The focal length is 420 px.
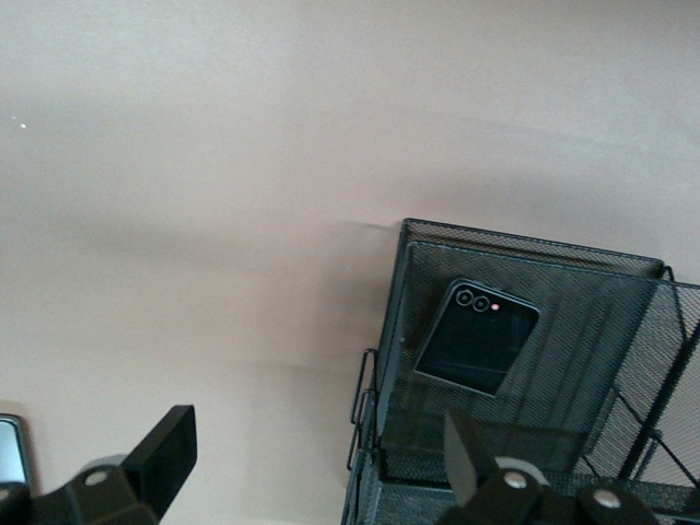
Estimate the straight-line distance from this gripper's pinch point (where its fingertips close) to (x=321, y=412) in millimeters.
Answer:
300

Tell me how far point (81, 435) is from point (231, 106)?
15.45 inches

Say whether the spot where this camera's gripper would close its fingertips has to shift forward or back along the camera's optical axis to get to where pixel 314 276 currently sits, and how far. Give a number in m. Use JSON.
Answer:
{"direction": "forward", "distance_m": 0.229}

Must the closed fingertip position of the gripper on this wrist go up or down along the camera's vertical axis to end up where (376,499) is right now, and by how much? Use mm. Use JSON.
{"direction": "down", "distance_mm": 96}

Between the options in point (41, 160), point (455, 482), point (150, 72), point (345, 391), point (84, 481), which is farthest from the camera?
point (345, 391)

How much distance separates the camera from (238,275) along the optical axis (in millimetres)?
393

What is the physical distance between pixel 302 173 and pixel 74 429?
0.379 meters

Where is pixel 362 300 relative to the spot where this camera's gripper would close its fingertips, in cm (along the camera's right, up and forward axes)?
(2.0, 2.6, 23.7)

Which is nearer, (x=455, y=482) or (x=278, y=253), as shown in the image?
(x=455, y=482)

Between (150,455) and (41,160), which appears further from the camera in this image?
(41,160)

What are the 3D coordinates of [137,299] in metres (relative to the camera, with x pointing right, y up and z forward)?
(-0.206, -0.033, 0.402)

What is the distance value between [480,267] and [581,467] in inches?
10.33

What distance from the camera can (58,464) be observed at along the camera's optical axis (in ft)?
1.559

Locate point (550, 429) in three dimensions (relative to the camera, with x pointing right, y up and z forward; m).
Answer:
(0.210, -0.175, 0.445)

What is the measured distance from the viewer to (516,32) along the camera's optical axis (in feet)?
1.058

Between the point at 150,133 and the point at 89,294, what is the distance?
0.554 ft

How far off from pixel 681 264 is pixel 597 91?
0.596 ft

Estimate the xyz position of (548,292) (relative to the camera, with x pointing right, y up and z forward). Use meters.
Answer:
(0.182, -0.026, 0.391)

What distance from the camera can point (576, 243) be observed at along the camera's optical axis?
0.380m

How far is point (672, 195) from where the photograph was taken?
0.364m

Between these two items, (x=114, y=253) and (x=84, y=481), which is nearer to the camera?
(x=84, y=481)

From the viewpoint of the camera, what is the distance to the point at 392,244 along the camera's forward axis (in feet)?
1.253

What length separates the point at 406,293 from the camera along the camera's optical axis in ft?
1.212

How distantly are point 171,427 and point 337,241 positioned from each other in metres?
0.264

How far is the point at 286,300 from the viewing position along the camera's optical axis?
401 mm

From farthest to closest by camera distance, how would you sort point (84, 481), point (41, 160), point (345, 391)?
1. point (345, 391)
2. point (41, 160)
3. point (84, 481)

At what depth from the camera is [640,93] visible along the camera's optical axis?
1.105 feet
